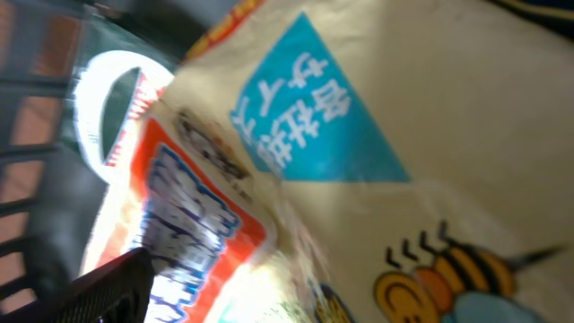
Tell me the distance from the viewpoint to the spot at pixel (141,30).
The spot at pixel (141,30) sits about 118 millimetres away.
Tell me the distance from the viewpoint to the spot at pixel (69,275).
The spot at pixel (69,275) sits about 174 millimetres away.
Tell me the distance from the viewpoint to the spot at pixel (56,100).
The spot at pixel (56,100) sits about 133 millimetres away.
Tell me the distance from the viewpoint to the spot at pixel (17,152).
The spot at pixel (17,152) sits about 136 millimetres away.
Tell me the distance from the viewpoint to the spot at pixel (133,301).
The spot at pixel (133,301) sits about 88 millimetres away.
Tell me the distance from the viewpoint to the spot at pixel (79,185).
The spot at pixel (79,185) sits about 152 millimetres away.
